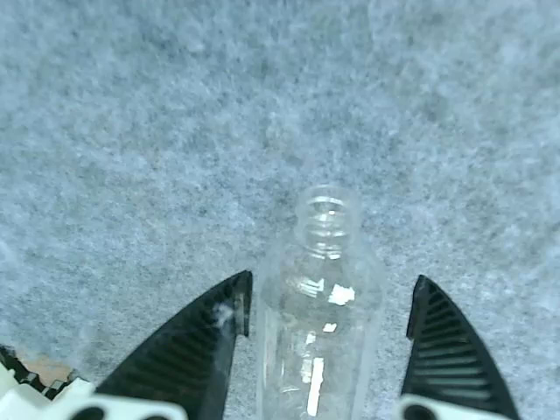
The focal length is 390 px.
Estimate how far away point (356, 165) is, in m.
0.12
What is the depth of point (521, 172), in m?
0.12
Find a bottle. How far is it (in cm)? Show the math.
Location: (319, 301)
Endpoints: (257, 302), (381, 302)
Size in the image = 381 - 257 = 124 px
True size: about 4.7 cm
Distance = focal length * true size / size in the image = 390 * 4.7 / 124 = 14.8 cm
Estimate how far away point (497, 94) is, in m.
0.11
